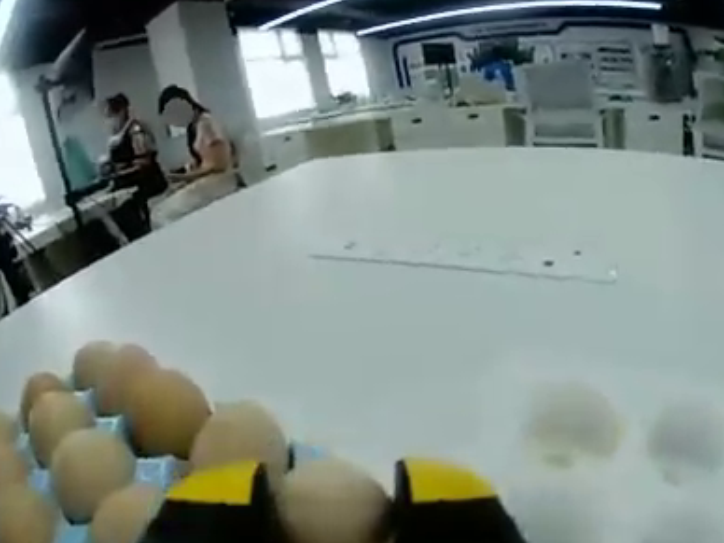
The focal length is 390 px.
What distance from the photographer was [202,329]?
30.3 cm

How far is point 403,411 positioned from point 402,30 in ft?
24.211

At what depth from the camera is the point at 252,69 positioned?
4867 mm

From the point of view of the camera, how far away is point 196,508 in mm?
70

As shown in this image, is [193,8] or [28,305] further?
[193,8]

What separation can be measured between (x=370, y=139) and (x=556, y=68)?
194.4 cm

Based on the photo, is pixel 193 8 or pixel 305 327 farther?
pixel 193 8

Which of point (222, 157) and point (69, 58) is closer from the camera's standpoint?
point (69, 58)

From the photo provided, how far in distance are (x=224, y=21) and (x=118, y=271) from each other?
4.494 metres

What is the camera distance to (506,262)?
0.319 m

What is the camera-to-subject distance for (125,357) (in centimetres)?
17.7

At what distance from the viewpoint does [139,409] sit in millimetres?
146

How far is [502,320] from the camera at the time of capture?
0.802 feet

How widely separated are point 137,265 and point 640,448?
59.2cm

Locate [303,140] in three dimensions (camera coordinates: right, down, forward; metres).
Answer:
(-0.463, -1.061, 3.022)

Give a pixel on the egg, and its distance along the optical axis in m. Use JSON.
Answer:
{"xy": [333, 519], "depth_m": 0.080}

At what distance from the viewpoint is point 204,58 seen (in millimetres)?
3545

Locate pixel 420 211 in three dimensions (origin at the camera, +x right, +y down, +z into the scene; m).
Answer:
(0.073, -0.074, 0.479)
